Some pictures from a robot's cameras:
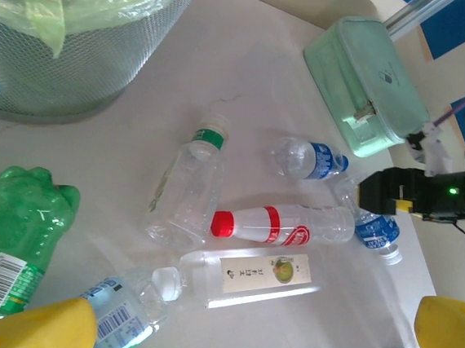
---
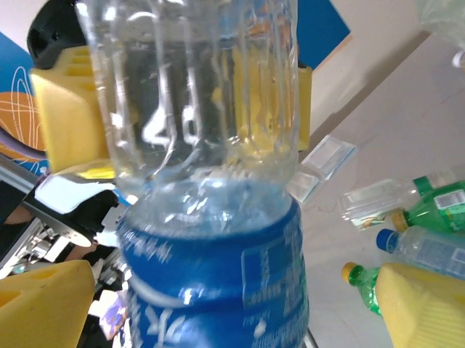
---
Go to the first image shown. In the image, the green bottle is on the left.
